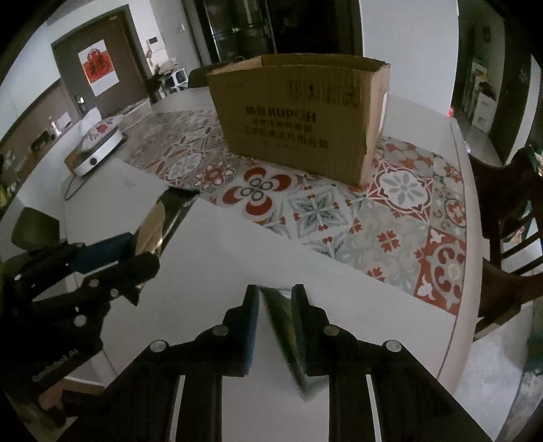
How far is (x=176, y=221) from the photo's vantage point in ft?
0.431

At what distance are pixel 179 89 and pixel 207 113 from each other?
1889 millimetres

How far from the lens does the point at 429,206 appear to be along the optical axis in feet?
0.728

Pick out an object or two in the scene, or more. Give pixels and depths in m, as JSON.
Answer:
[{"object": "green snack packet", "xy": [283, 326], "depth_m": 0.175}]

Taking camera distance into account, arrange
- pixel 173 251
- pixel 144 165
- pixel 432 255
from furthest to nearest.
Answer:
pixel 144 165 > pixel 173 251 > pixel 432 255

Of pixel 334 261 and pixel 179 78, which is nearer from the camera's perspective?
pixel 334 261

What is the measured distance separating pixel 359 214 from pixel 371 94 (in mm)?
138

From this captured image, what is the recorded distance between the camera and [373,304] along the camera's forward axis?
172mm

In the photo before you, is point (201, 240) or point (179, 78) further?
point (179, 78)

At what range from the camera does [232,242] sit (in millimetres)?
239

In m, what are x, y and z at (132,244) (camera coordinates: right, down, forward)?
(-0.101, 0.008, 0.124)

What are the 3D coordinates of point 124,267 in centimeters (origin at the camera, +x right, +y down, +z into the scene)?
(-8.8, 1.9, 9.8)

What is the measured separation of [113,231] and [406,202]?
1.542 feet

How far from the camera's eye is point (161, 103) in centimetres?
87.3

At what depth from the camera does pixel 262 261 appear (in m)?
0.218

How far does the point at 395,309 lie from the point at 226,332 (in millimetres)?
163

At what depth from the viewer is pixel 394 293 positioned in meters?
0.174

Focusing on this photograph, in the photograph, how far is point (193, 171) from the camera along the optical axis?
0.343 metres
